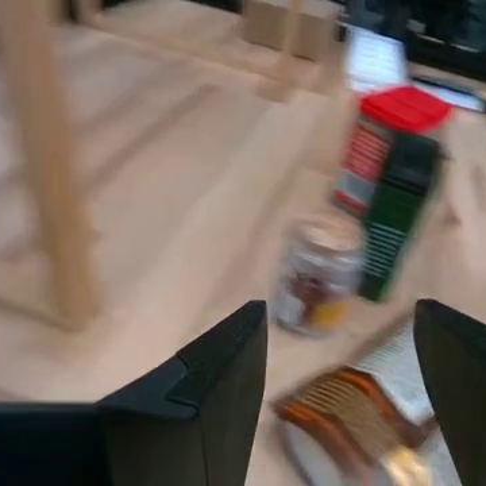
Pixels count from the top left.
Q1. For someone looking through this camera's viewfinder, is the jar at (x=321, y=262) on their right or left?
A1. right

Q2. Does the right half of the photo contain more or less of the jar than the left half?
A2. more

Q3. Which vertical edge of the picture, right or left, is nearest to the brown packet at (x=358, y=413)?
A3. right

Q4. Scanning this photo from bottom to top, which do you reach first, the brown packet at (x=358, y=413) or the jar?
A4. the brown packet

Q5. If the brown packet at (x=358, y=413) were knocked straight sideways toward the closer of the photo's left and right edges, which edge would it head for, left or right?
A5. right

Q6. For a loop over y counting up from 0 in top-left-origin pixel coordinates, which is reached first, the jar or the brown packet at (x=358, y=413)?
A6. the jar

